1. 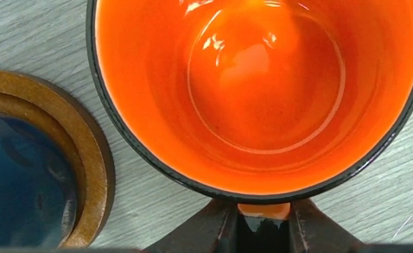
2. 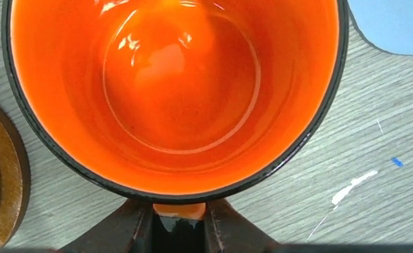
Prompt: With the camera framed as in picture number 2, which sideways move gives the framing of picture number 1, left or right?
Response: left

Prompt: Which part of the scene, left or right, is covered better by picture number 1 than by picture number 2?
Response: left

